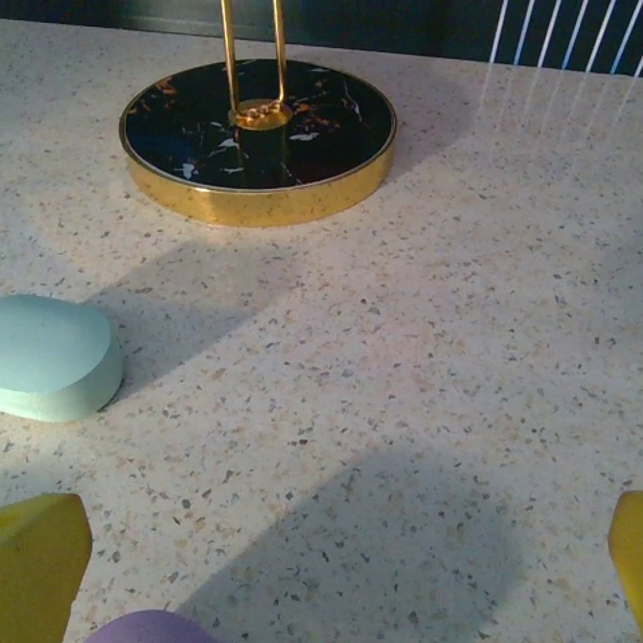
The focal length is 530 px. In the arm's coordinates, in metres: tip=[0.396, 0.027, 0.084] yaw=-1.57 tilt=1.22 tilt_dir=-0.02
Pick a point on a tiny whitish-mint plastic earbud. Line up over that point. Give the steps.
Tiny whitish-mint plastic earbud: pixel (31, 355)
Spot straight below the gripper: (334, 628)
Error right in the picture ≈ -0.103 m
Error up in the picture ≈ 0.074 m
Picture right, in the arm's axes = (cos(yaw), sin(yaw)) = (cos(-1.57), sin(-1.57)) = (0.001, -1.000)
Picture up, in the arm's axes = (-sin(yaw), cos(yaw)) = (1.000, 0.001)
Move = error right · picture right + error up · picture up = -0.103 · (0.001, -1.000) + 0.074 · (1.000, 0.001) = (0.074, 0.103) m
New position = tip + move = (0.396, 0.027) + (0.074, 0.103) = (0.470, 0.130) m
Length of the move = √(0.074² + 0.103²) = 0.127 m
Lined up before moving (within 0.02 m)? 0.127 ≥ 0.02, so no
